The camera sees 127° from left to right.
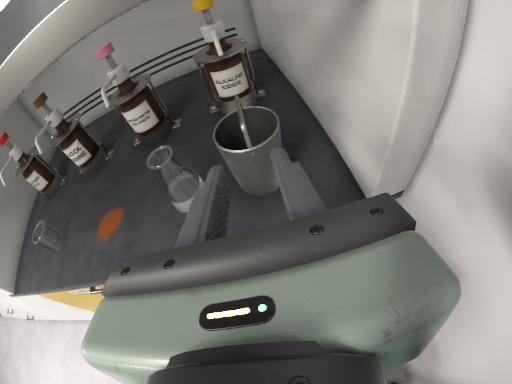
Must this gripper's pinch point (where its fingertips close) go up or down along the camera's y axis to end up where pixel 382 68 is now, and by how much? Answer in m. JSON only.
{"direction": "up", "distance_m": 0.097}

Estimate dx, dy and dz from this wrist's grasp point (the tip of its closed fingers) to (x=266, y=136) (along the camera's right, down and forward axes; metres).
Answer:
(0.022, -0.071, 0.174)

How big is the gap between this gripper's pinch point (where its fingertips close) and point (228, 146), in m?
0.176

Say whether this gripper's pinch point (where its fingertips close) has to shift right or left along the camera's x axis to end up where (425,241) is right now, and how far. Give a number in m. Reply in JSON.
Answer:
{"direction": "right", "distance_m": 0.050}

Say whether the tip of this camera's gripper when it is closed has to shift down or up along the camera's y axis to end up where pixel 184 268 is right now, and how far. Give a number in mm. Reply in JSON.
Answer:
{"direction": "down", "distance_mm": 42}

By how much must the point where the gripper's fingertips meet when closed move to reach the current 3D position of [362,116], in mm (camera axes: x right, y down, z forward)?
(134, -74, 63)

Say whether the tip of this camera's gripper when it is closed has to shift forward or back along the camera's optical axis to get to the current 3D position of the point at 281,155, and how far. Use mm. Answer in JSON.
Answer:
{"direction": "back", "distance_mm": 25}

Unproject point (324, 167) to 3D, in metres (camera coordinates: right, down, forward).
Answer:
(0.113, -0.041, 0.369)

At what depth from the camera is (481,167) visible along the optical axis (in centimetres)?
15.3

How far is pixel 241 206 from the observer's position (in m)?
0.363

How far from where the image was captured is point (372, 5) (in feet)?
0.440

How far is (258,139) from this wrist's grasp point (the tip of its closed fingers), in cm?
19.8

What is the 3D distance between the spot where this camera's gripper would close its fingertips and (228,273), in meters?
0.129

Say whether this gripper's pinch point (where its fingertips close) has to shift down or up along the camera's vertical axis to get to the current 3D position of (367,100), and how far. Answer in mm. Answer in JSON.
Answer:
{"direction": "up", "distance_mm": 84}

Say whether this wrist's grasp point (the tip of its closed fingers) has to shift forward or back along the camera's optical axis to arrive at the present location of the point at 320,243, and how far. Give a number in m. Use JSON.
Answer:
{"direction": "back", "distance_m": 0.122}

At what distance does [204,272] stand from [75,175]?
2.392ft

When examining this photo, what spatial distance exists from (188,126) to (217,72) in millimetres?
155

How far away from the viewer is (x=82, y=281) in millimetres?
347

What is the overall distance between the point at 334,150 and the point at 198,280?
1.212 ft

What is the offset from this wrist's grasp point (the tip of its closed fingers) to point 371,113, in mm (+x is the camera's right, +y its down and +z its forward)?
(134, -70, 40)
